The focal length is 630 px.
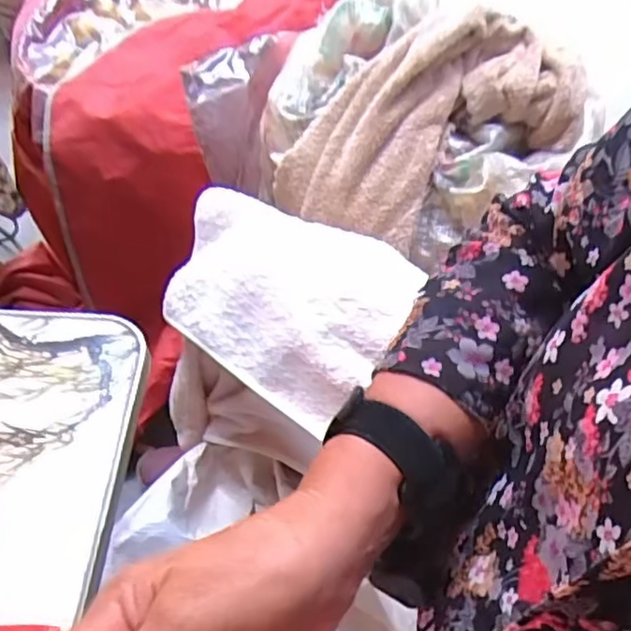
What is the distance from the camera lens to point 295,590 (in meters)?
0.211

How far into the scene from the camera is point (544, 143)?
60.1 centimetres

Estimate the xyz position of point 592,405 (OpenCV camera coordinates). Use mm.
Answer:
(99, 32, 213)

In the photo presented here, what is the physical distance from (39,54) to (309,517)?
74.5 cm

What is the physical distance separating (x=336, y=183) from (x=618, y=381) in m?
0.379

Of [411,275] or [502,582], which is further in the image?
[411,275]

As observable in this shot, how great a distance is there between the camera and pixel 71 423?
0.373 m

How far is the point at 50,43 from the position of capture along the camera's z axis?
2.672ft

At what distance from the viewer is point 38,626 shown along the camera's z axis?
304mm

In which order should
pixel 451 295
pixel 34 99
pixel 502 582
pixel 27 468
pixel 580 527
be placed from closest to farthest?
pixel 580 527 < pixel 502 582 < pixel 451 295 < pixel 27 468 < pixel 34 99

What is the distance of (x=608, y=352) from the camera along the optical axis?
0.724ft

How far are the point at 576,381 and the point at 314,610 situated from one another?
131 mm

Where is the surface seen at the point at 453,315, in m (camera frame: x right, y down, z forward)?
(0.066, 0.001, 0.296)

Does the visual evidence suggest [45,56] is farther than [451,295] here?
Yes

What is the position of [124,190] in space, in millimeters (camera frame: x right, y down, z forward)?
(-207, -134, 755)

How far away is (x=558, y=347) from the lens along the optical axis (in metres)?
0.244

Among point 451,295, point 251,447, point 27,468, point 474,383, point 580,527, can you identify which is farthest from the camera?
point 251,447

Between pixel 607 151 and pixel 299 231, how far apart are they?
0.768ft

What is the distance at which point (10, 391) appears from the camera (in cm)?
38.8

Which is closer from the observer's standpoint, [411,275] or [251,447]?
[411,275]

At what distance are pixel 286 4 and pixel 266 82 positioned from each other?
0.269ft

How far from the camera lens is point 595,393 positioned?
0.213 m

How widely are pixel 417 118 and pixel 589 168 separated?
29.2 cm
